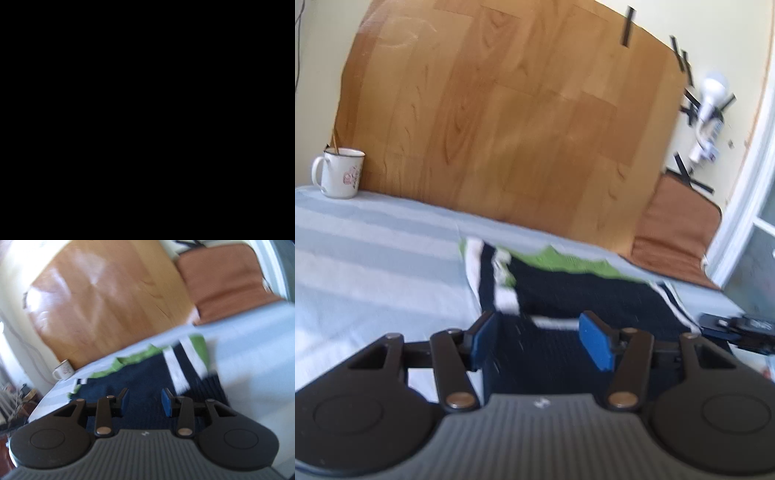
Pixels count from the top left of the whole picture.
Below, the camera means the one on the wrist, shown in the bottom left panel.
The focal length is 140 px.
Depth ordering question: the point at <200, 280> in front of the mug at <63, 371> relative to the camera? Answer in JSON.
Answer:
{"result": true}
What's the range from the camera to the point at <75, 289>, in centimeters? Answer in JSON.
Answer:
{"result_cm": 39.4}
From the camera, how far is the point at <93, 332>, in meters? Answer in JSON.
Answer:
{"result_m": 0.485}
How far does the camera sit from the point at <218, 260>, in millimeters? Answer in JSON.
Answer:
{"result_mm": 292}
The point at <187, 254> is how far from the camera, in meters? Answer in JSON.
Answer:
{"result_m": 0.305}
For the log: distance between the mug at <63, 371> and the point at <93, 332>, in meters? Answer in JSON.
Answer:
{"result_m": 0.260}
